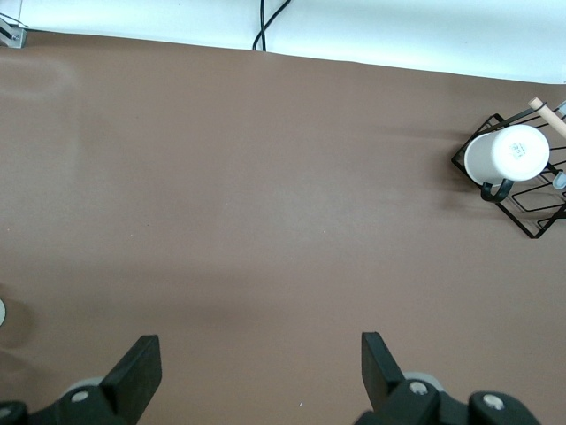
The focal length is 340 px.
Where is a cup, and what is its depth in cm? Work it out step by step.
Pixel: (509, 155)
Opposite edges: (488, 133), (522, 180)
Size in the image = √((522 − 488)² + (180 − 133)²) = 58 px
True size ≈ 9.2 cm
Distance from the camera = focal length × true size / size in the image = 340 × 9.2 / 58 = 53.9 cm
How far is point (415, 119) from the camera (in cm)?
66.5
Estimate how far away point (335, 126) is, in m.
0.66
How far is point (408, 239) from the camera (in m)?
0.65
